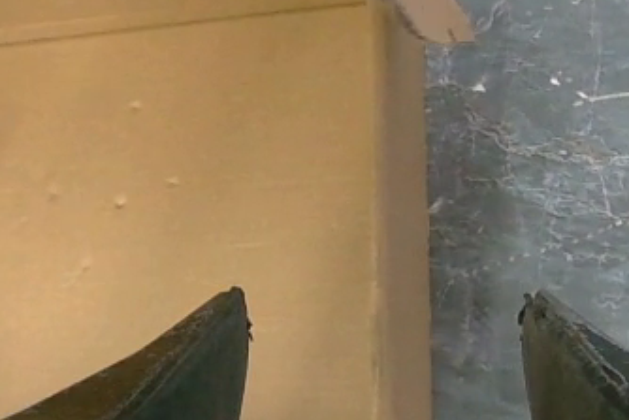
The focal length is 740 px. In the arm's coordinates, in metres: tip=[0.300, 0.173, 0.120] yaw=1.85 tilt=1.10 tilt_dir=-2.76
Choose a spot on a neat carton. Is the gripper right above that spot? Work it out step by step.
Neat carton: at (113, 17)
Spot straight below the gripper: (446, 336)
Gap right in the image ≈ -0.117 m
Gap up in the image ≈ 0.117 m
Image right, in the arm's axes = (cos(yaw), sin(yaw)) = (cos(1.85), sin(1.85)) = (-0.276, 0.961)
Image up, in the arm's axes = (-sin(yaw), cos(yaw)) = (-0.961, -0.276)
Move = gap right · image right + gap up · image up = -0.117 · (-0.276, 0.961) + 0.117 · (-0.961, -0.276) = (-0.080, -0.145) m
Goal = tip + move = (0.300, 0.173) + (-0.080, -0.145) = (0.220, 0.028) m
Length of the move = √((-0.080)² + (-0.145)²) = 0.166 m
Lined up (within 0.02 m)? 0.166 ≥ 0.02, so no
